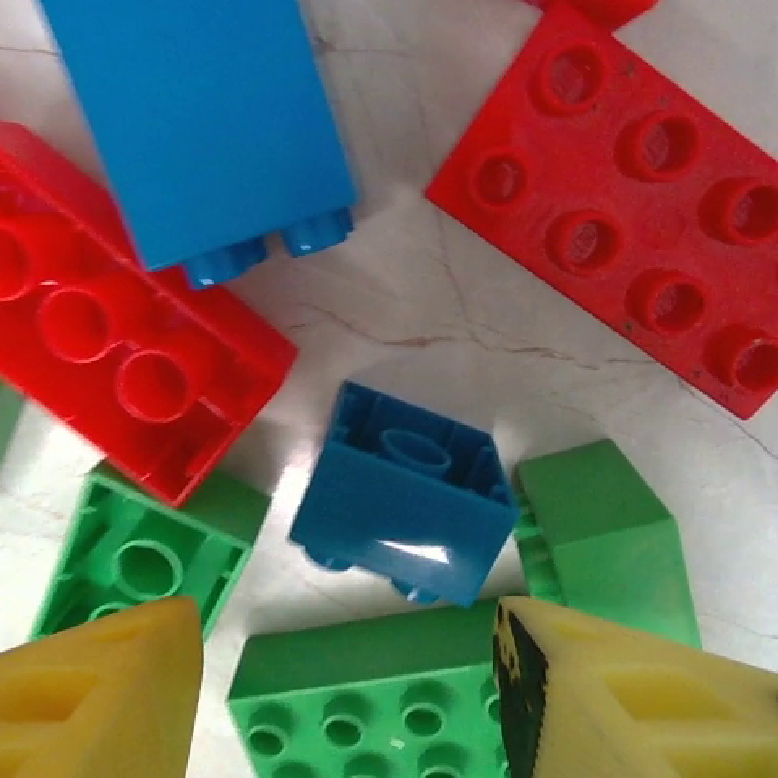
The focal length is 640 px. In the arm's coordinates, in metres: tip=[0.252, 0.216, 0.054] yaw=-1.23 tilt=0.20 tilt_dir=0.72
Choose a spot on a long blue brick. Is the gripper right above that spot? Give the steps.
Long blue brick: at (206, 122)
Where the gripper would land: (350, 587)
Gap right in the image ≈ -0.018 m
Gap up in the image ≈ 0.070 m
Image right, in the arm's axes = (cos(yaw), sin(yaw)) = (cos(-1.23), sin(-1.23)) = (0.334, -0.942)
Image up, in the arm's axes = (-sin(yaw), cos(yaw)) = (0.942, 0.334)
Move = gap right × image right + gap up × image up = -0.018 × (0.334, -0.942) + 0.070 × (0.942, 0.334) = (0.060, 0.040) m
New position = tip + move = (0.252, 0.216) + (0.060, 0.040) = (0.312, 0.256) m
Length of the move = √(0.060² + 0.040²) = 0.072 m
Lined up (within 0.02 m)? 0.072 ≥ 0.02, so no
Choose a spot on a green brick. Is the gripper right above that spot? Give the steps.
Green brick: at (368, 705)
Where the gripper would land: (350, 587)
Gap right in the image ≈ 0.003 m
Gap up in the image ≈ -0.036 m
Image right, in the arm's axes = (cos(yaw), sin(yaw)) = (cos(-1.23), sin(-1.23)) = (0.334, -0.942)
Image up, in the arm's axes = (-sin(yaw), cos(yaw)) = (0.942, 0.334)
Move = gap right × image right + gap up × image up = 0.003 × (0.334, -0.942) + (-0.036) × (0.942, 0.334) = (-0.033, -0.015) m
New position = tip + move = (0.252, 0.216) + (-0.033, -0.015) = (0.219, 0.201) m
Length of the move = √((-0.033)² + (-0.015)²) = 0.036 m
Lined up (within 0.02 m)? 0.036 ≥ 0.02, so no
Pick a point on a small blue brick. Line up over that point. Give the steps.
Small blue brick: at (401, 495)
Where the gripper would land: (350, 587)
Gap right in the image ≈ 0.008 m
Gap up in the image ≈ 0.016 m
Image right, in the arm's axes = (cos(yaw), sin(yaw)) = (cos(-1.23), sin(-1.23)) = (0.334, -0.942)
Image up, in the arm's axes = (-sin(yaw), cos(yaw)) = (0.942, 0.334)
Move = gap right × image right + gap up × image up = 0.008 × (0.334, -0.942) + 0.016 × (0.942, 0.334) = (0.018, -0.002) m
New position = tip + move = (0.252, 0.216) + (0.018, -0.002) = (0.270, 0.214) m
Length of the move = √(0.018² + (-0.002)²) = 0.018 m
Already lined up (within 0.02 m)? 0.018 < 0.02, so yes
